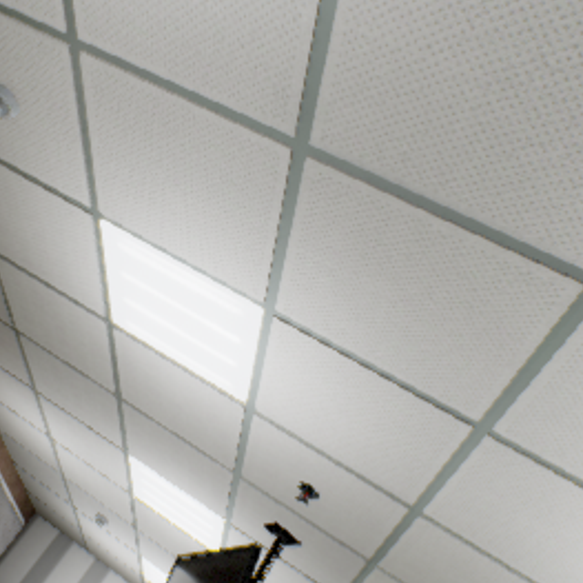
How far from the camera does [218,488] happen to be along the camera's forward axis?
17.2 ft

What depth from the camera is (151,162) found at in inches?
114

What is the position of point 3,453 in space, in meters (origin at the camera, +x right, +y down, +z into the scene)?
(-3.53, 1.96, 8.32)

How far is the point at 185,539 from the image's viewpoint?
671 cm

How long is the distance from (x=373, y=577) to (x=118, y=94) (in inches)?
141

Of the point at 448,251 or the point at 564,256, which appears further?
the point at 448,251

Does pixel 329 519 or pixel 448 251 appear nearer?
pixel 448 251

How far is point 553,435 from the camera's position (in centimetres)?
285

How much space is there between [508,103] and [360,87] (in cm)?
42

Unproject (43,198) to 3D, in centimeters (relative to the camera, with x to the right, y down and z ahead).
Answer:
(-132, -50, 357)

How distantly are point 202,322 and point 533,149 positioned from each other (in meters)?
2.03

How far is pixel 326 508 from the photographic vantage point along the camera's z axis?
4.44m

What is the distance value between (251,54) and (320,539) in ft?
11.7

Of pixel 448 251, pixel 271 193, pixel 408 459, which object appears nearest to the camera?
pixel 448 251

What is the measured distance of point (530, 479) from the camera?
313 cm

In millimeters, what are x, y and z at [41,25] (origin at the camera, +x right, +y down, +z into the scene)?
(-995, -1056, 2643)

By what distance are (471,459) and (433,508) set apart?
1.99 ft

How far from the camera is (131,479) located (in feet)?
20.7

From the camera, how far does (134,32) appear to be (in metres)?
2.41

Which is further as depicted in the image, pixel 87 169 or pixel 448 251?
pixel 87 169

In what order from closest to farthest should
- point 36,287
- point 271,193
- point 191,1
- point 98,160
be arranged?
1. point 191,1
2. point 271,193
3. point 98,160
4. point 36,287

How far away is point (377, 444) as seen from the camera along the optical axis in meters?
3.57

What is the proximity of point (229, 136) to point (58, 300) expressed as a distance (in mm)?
2317
